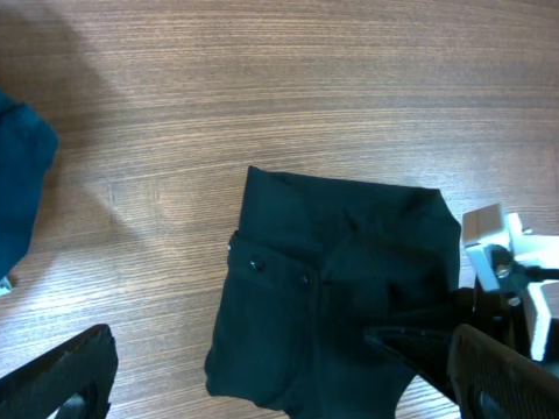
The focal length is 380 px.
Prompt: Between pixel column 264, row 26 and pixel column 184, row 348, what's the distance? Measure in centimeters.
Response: ~30.2cm

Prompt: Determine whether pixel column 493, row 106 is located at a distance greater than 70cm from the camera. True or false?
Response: false

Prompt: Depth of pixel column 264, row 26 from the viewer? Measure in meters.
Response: ~0.356m

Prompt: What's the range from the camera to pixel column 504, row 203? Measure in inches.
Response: ~16.2in

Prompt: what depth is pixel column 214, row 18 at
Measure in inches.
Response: ~13.6in

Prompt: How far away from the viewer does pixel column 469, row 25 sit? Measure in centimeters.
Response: ~41.2cm

